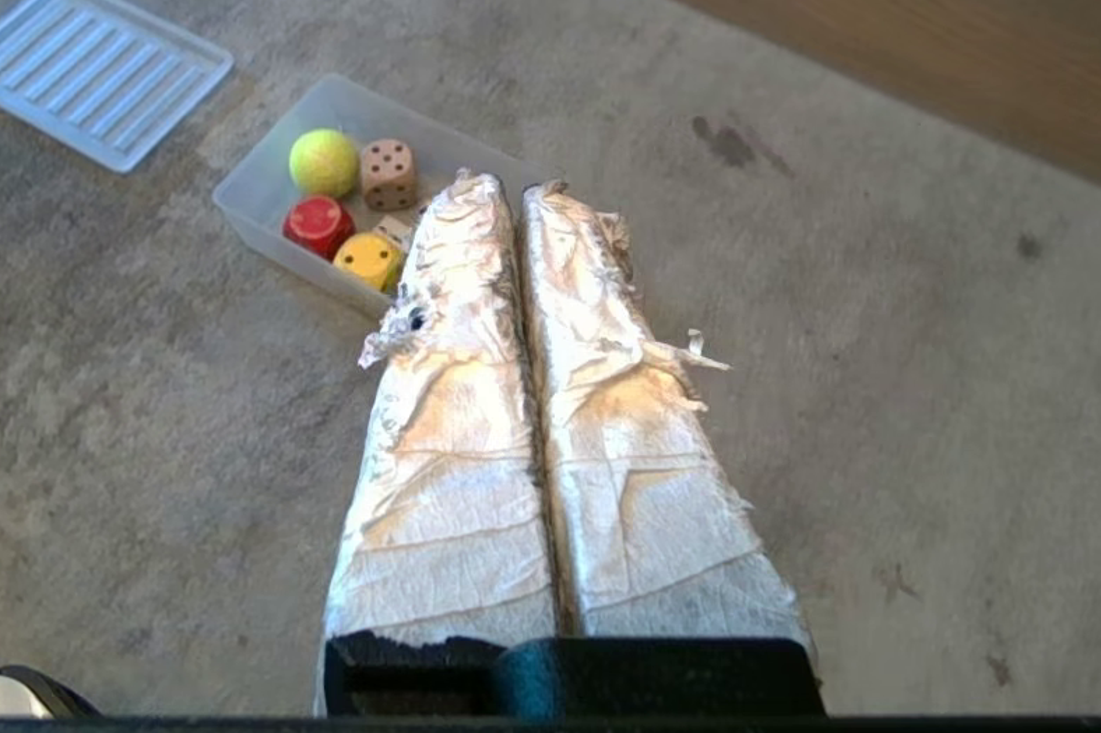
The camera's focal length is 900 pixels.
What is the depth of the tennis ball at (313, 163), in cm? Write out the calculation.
Physical span ≈ 6.3 cm
Edge pixels: (289, 163), (358, 163)
Span in the image = 358 − 289 = 69 px
Distance = focal length × physical span / span in the image = 900 × 6.3 / 69 = 82.2 cm
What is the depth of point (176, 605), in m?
0.68
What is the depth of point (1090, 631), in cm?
65.5
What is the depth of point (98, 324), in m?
0.81
